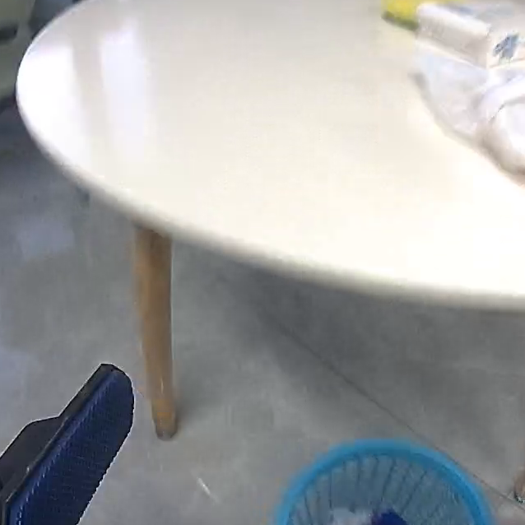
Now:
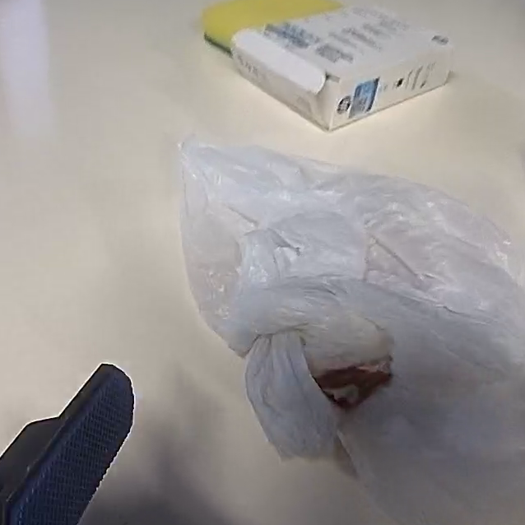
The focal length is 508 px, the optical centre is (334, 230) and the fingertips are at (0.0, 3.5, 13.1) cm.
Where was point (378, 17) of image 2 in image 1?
[501, 5]
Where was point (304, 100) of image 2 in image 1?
[473, 45]
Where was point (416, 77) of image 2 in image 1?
out of view
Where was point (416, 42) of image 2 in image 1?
out of view
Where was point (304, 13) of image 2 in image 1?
out of view
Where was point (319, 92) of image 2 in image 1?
[484, 38]
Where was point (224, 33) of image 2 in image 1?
[405, 9]
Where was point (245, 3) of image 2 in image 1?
out of view
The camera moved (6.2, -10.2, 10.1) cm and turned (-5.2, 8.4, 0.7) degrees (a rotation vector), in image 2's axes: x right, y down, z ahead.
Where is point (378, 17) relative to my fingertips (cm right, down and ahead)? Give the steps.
Same point in image 1: (501, 5)
Lens distortion: too large to triangulate
Depth by eye ≈ 28.1 cm
Right of the camera ≈ 2.6 cm
Down from the camera ≈ -12.6 cm
Offset = (right, down, depth) − fingertips = (2.6, -12.6, 28.1) − (0.0, 3.5, 13.1) = (2.6, -16.1, 15.0) cm
Between the fingers? no
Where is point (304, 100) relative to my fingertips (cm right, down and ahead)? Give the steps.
Same point in image 1: (473, 45)
Lens distortion: too large to triangulate
Depth by eye ≈ 23.3 cm
Right of the camera = (x − centre x) × depth / focal length = (304 − 334) × 23.3 / 508 = -1.4 cm
Down from the camera = (y − centre y) × depth / focal length = (100 − 230) × 23.3 / 508 = -6.0 cm
Offset = (right, down, depth) − fingertips = (-1.4, -6.0, 23.3) − (0.0, 3.5, 13.1) = (-1.4, -9.5, 10.2) cm
Between the fingers? no
